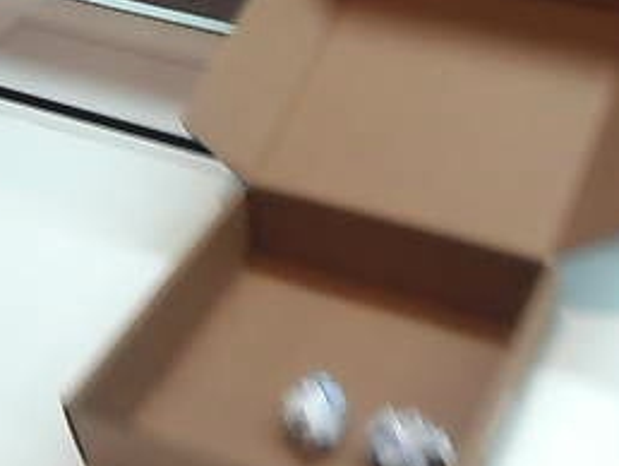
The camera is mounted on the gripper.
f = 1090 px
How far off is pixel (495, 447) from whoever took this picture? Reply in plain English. The camera is separated from pixel (495, 447) by 0.578 m.
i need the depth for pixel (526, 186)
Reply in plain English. The camera sees pixel (526, 186) at a depth of 0.626 m.
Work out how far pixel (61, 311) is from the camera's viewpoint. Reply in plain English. Pixel (61, 311) has a depth from the camera of 0.692 m.
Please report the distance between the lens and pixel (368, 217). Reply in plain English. The camera is separated from pixel (368, 217) by 0.640 m.
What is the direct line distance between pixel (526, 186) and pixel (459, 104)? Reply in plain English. A string stretched from pixel (526, 186) to pixel (459, 104) would measure 0.073 m.
